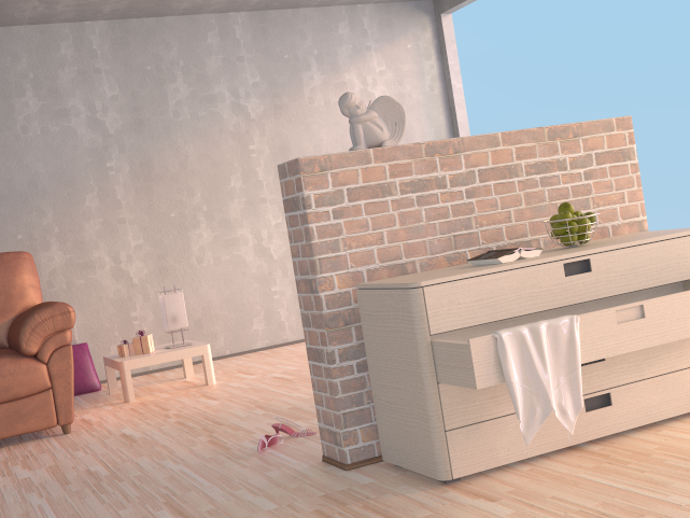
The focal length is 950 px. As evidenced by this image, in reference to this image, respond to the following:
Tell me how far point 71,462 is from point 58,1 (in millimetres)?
3176

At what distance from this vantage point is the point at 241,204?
691 cm

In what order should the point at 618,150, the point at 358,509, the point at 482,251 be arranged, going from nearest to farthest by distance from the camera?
the point at 358,509, the point at 482,251, the point at 618,150

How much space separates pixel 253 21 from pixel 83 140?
1.56 metres

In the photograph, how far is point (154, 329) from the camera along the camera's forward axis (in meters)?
6.62

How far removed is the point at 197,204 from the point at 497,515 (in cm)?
462

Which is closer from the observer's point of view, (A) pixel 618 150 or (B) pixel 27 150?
(A) pixel 618 150

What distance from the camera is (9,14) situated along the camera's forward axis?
19.7 ft

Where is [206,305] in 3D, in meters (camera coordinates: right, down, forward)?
(-0.99, 0.33, 6.78)

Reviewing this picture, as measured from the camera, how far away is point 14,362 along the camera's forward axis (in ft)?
15.0

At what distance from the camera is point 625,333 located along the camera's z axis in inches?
113

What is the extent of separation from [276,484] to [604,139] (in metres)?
1.79

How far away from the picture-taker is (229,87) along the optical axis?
6905mm

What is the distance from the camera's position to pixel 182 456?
3.80 m

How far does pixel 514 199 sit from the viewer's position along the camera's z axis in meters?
3.51

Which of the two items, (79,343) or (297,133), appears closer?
(79,343)

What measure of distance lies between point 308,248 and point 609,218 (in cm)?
124

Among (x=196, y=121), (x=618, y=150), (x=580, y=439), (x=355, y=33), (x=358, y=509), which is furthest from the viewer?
(x=355, y=33)

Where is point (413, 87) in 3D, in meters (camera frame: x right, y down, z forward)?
(0.54, -1.35, 7.54)

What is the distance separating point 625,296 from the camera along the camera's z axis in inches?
130

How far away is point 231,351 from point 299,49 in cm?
231

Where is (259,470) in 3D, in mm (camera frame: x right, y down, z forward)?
(-302, 749, 3384)

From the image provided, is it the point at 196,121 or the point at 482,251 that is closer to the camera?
the point at 482,251
